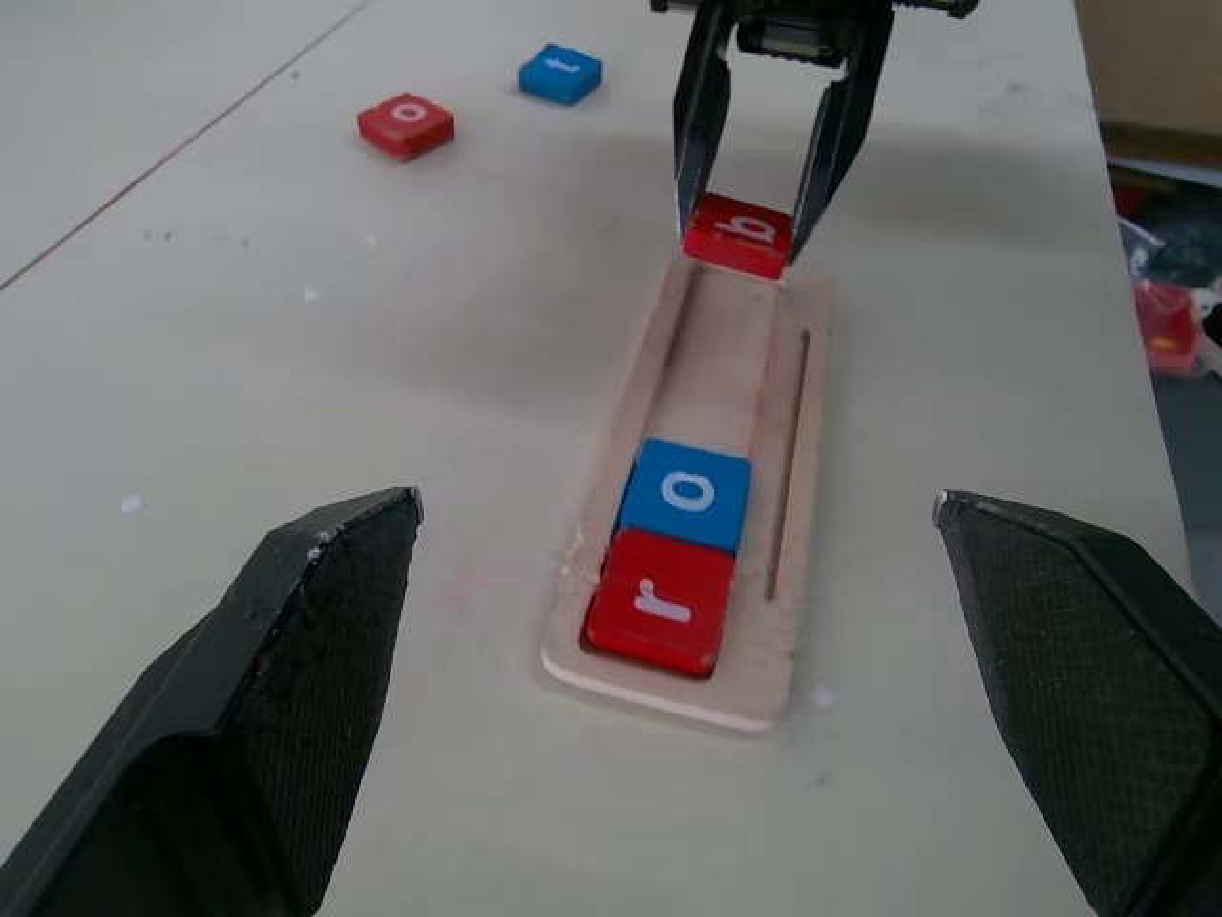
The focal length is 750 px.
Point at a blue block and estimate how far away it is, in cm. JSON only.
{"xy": [690, 491], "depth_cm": 19.5}
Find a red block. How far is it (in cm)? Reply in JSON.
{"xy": [732, 234], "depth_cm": 23.3}
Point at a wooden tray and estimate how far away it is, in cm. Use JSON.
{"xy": [728, 373], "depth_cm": 23.0}
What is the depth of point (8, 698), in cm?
15.6
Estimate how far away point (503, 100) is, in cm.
33.4
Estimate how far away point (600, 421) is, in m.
0.22
